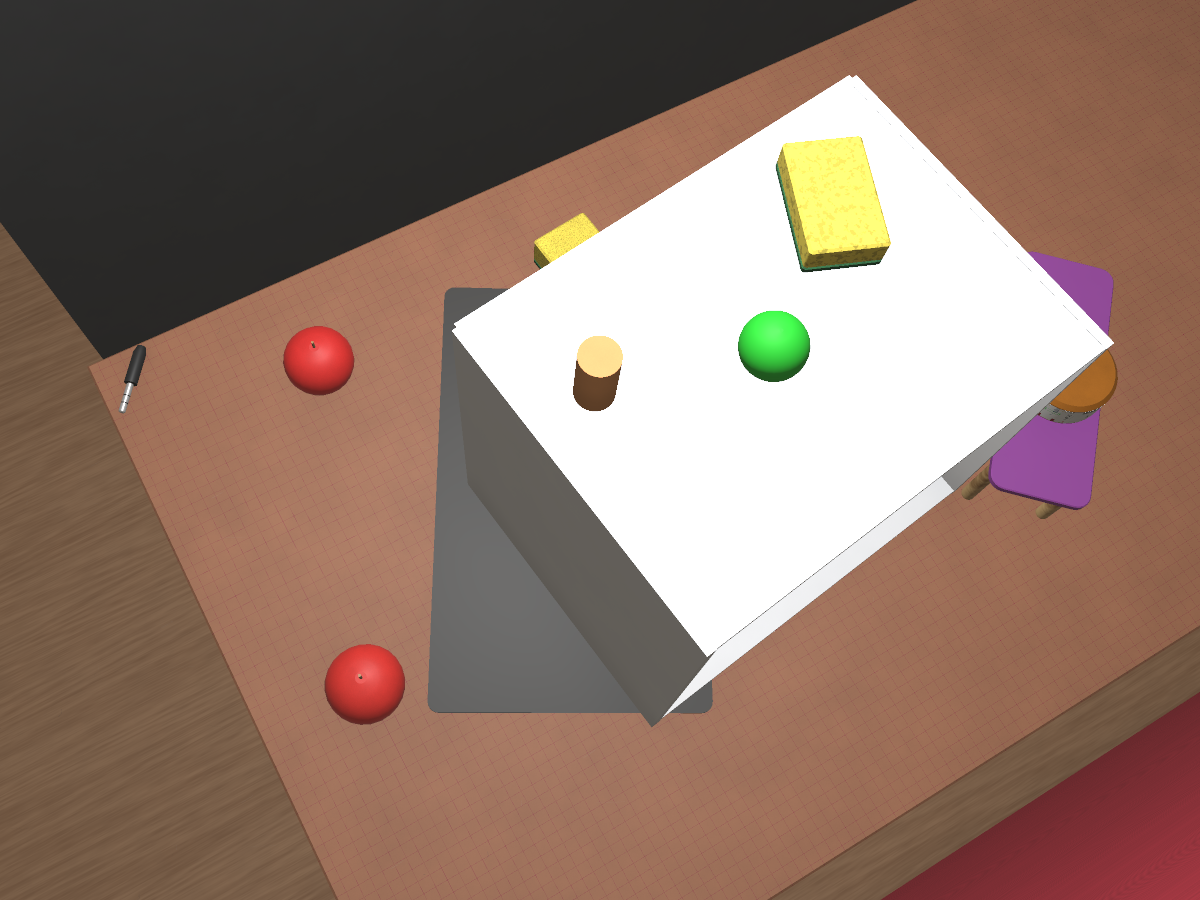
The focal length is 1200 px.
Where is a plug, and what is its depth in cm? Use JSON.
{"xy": [133, 375], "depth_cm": 113.0}
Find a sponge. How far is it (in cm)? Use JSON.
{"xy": [832, 204], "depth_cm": 84.7}
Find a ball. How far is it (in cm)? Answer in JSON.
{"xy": [774, 346], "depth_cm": 78.5}
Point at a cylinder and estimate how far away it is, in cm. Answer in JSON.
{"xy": [597, 372], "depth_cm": 75.8}
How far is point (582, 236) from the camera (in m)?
1.182
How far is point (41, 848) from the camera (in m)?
1.596
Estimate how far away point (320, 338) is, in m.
1.105
